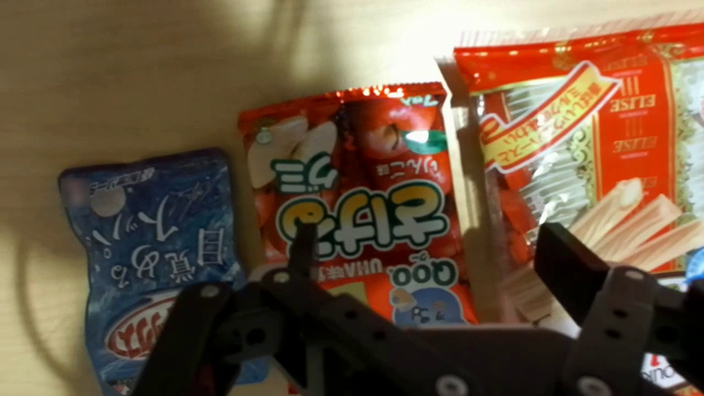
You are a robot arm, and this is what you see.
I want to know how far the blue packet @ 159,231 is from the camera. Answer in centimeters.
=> Depth: 19.1 cm.
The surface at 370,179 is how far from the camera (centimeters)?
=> The depth is 18.7 cm.
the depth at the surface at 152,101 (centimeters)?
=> The surface at 152,101 sits about 19.6 cm away.
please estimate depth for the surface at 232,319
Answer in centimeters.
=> About 10.7 cm from the camera.
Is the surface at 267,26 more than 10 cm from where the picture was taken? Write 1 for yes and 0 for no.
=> 1
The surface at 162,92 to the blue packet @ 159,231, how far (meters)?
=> Looks like 0.067 m.
